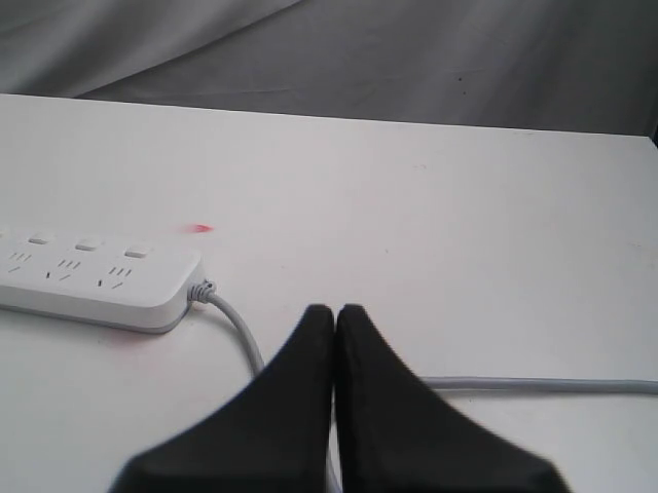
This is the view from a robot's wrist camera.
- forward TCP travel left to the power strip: 218 millimetres
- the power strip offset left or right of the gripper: left: 142 millimetres
